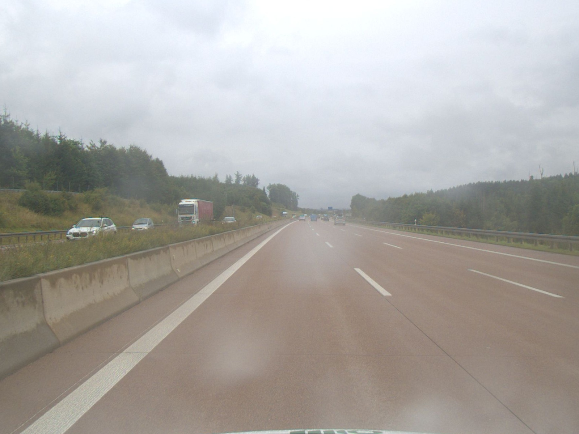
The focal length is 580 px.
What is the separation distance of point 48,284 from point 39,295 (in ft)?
0.81

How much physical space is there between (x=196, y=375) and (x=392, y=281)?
8.90 meters

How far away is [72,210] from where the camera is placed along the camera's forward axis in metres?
76.0

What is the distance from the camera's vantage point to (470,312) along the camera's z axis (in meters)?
9.47

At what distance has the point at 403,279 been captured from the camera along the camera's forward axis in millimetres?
14442

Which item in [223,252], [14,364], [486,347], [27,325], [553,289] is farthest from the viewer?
[223,252]

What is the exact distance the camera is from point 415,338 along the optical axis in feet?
24.1

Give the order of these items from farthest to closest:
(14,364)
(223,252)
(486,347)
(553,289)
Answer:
(223,252), (553,289), (486,347), (14,364)

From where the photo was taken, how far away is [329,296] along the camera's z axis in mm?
11271

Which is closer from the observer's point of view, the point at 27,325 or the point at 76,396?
the point at 76,396

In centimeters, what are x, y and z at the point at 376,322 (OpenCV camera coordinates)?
(127, 147, 853)

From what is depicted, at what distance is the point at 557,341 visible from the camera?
7.24 meters

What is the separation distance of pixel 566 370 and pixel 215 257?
49.4 ft

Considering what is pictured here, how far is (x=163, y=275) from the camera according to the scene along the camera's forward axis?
12581 millimetres

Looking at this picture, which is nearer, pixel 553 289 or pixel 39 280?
pixel 39 280

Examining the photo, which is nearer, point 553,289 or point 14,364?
point 14,364

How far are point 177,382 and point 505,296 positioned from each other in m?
8.07

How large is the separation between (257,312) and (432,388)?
4.44 metres

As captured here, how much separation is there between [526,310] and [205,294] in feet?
19.1

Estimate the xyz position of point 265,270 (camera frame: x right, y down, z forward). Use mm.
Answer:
(-662, 1420, 16327)

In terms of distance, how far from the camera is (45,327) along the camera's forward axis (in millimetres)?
6606

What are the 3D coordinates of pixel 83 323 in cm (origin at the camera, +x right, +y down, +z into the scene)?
(-266, 131, 762)

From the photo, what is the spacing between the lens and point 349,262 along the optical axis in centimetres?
1942
